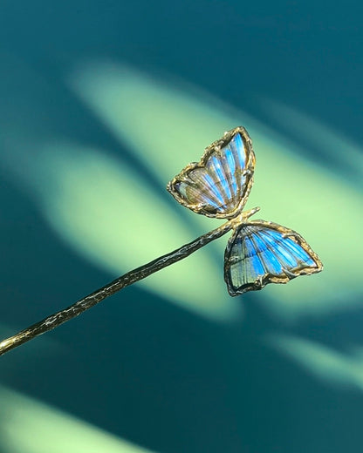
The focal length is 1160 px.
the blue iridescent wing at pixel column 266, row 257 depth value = 26 cm
